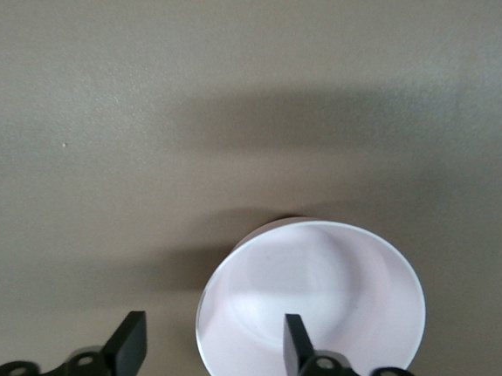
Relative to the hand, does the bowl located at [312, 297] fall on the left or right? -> right
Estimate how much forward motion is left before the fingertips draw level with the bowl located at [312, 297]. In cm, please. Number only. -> 4.7
